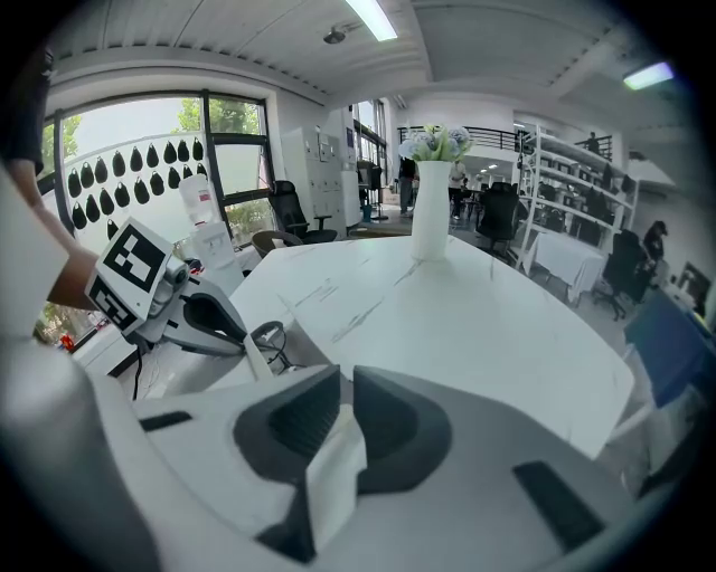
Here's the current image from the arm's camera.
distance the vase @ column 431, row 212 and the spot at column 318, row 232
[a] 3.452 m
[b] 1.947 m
[b]
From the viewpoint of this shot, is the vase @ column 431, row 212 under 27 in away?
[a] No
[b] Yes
[b]
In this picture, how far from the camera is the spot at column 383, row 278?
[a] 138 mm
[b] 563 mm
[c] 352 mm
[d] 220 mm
[c]
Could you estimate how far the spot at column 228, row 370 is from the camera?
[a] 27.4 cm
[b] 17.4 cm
[b]
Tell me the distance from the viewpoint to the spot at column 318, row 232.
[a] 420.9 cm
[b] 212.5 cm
[b]
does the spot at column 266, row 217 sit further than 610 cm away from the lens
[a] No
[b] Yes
[a]
